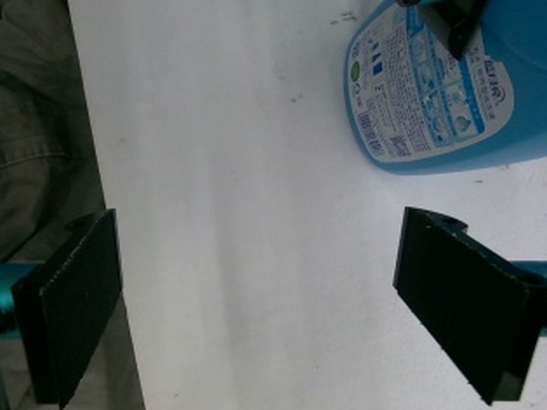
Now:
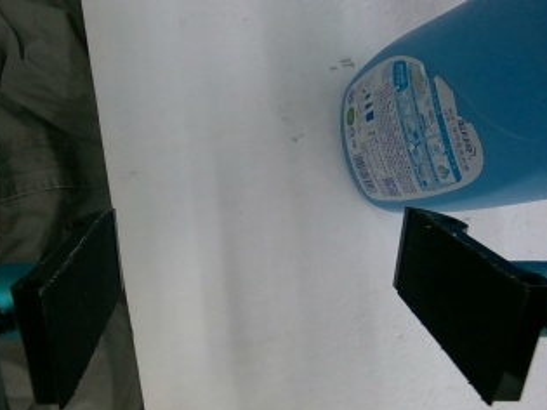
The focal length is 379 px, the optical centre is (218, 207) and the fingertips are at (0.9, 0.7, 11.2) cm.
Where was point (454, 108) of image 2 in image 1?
[480, 46]
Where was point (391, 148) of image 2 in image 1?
[402, 102]
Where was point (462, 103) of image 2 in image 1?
[491, 38]
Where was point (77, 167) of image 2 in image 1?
[68, 136]
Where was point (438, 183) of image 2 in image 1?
[456, 137]
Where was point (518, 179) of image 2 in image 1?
out of view
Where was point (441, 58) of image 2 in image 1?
out of view
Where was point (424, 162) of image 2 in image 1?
[440, 114]
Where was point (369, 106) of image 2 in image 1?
[376, 58]
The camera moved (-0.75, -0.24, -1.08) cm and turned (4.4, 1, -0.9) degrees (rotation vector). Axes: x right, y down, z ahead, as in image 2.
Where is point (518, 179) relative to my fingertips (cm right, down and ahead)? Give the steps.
Match in image 1: out of view, so can't triangulate
Estimated depth ≈ 13.5 cm
Right of the camera = (x - centre x) · depth / focal length = (518 - 218) · 13.5 / 379 = 10.7 cm
Down from the camera = (y - centre y) · depth / focal length = (179 - 207) · 13.5 / 379 = -1.0 cm
From the fingertips = (right, down, depth) - fingertips = (10.7, -1.0, 13.5) - (0.9, 0.7, 11.2) = (9.8, -1.7, 2.3) cm
Is that point where the fingertips would close? no
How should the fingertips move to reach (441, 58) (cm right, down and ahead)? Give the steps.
Match in image 1: out of view, so can't triangulate
Estimated depth ≈ 14.7 cm
Right of the camera ≈ 8.8 cm
Down from the camera ≈ -5.9 cm
From the fingertips = (right, down, depth) - fingertips = (8.8, -5.9, 14.7) - (0.9, 0.7, 11.2) = (7.9, -6.6, 3.5) cm
Is that point where the fingertips would close? no
